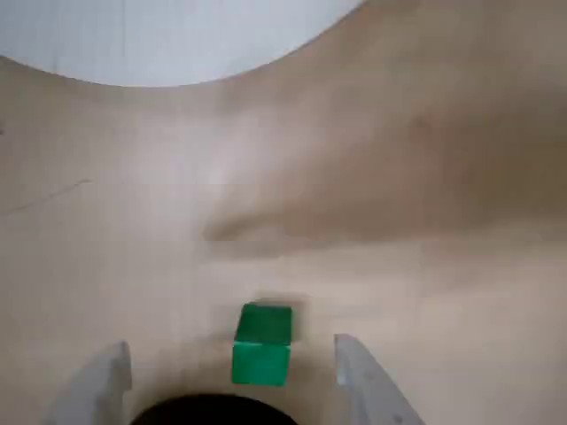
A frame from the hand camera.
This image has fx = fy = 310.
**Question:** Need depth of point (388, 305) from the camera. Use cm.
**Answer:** It's roughly 13.3 cm from the lens.

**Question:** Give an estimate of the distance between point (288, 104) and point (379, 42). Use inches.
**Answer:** Close to 1.3 in.

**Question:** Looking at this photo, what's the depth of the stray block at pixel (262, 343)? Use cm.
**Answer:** It's about 11.1 cm away.

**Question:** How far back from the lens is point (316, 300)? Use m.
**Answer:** About 0.134 m from the camera.

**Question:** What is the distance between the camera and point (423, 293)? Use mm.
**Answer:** That's 130 mm.

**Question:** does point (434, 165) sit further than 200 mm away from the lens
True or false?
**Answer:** False.

